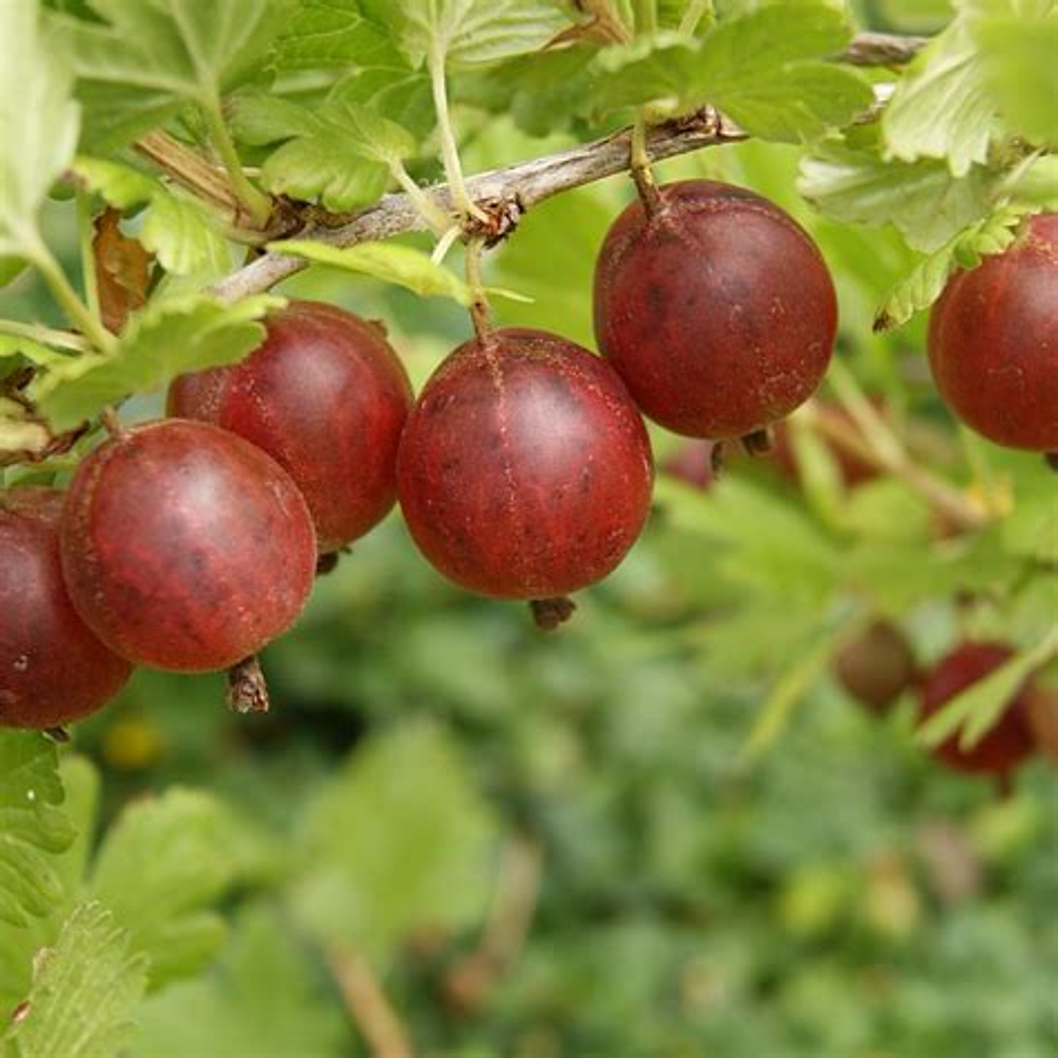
Relative to the camera, the twig at <534, 175> sits at a depth of 213 mm.
Measured from the camera, point <195, 465> is 192 mm away.
The red gooseberry at <525, 467> lies at roughly 198 mm from the camera.
The actual distance between the green leaf at <152, 353> and the red gooseberry at <525, 467> is close to 29 mm.
Point <313, 181> lies at roughly 204 mm from the camera.
Measured from the camera, the green leaf at <152, 353> is 187 mm away.
